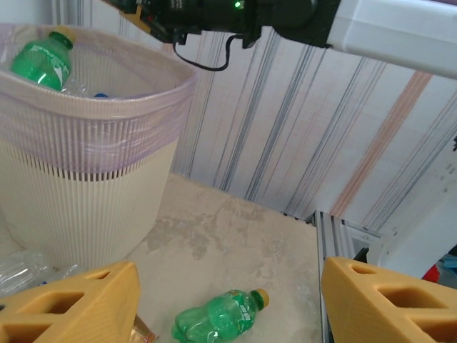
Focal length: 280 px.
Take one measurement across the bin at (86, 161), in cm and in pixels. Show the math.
True span ≈ 35.4 cm
Edge pixels: (44, 252), (111, 35)
Span in the image = √((111 − 44)² + (252 − 35)²) = 227 px
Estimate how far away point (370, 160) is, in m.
0.643
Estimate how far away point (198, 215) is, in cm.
60.6
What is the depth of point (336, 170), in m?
0.674
